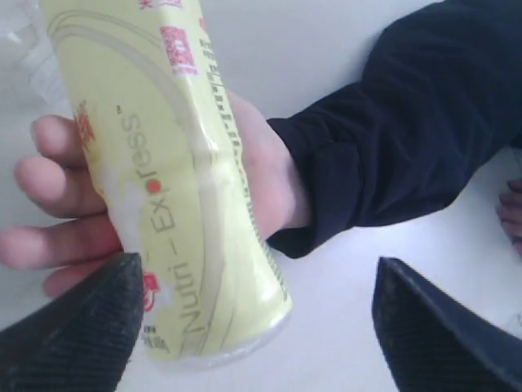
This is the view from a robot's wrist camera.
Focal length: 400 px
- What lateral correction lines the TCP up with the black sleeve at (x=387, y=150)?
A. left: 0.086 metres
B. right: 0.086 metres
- B
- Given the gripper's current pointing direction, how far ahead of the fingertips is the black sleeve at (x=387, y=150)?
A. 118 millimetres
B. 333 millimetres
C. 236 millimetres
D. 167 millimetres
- D
